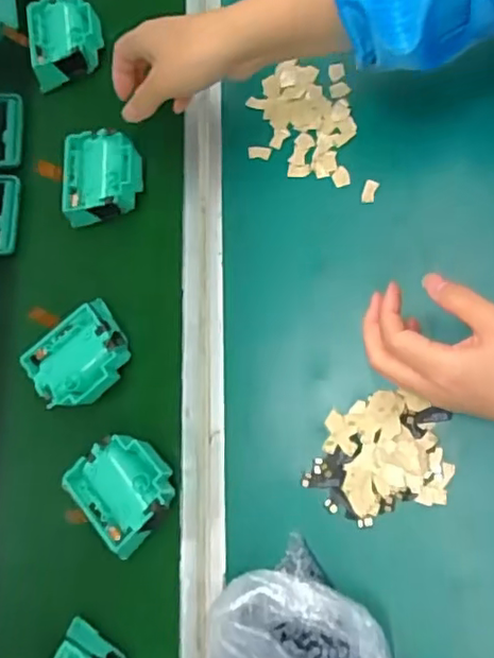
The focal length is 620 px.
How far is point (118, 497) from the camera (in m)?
0.473
